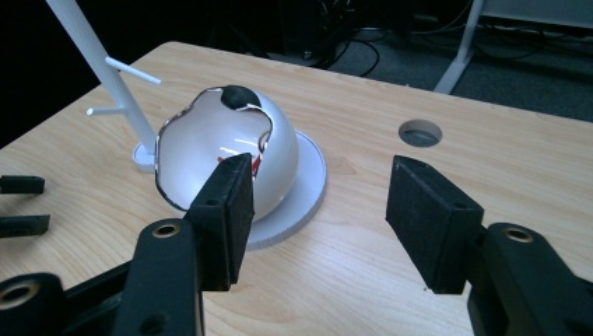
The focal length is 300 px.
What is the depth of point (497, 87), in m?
1.349
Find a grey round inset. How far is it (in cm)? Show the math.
Position in the image: (421, 133)
Edge pixels: (399, 133), (441, 133)
Size in the image = 441 - 399 = 42 px
True size: about 4.8 cm
Distance = focal length * true size / size in the image = 300 * 4.8 / 42 = 34.3 cm
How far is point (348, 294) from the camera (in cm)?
25.2
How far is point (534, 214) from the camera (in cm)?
27.5
